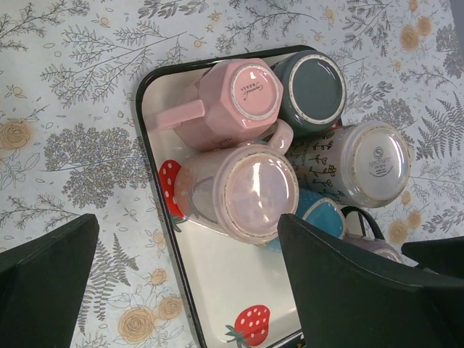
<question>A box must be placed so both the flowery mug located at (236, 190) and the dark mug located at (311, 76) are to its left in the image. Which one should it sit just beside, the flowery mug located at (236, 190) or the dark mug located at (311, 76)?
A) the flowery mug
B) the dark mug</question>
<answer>B</answer>
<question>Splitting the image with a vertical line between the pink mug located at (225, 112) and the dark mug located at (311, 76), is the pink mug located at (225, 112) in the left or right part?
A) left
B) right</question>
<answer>A</answer>
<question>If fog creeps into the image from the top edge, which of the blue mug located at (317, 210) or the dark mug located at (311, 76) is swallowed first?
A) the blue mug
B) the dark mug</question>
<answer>B</answer>
